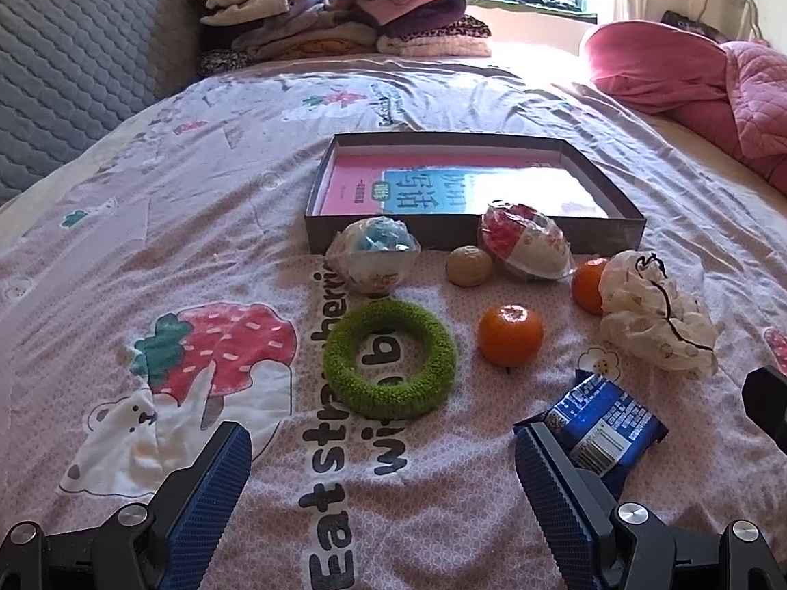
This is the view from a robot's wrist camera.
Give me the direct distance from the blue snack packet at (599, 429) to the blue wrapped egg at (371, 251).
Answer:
16.4 cm
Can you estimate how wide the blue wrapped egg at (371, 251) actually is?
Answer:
5.1 cm
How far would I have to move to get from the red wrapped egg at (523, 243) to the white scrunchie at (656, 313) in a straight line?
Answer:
10.3 cm
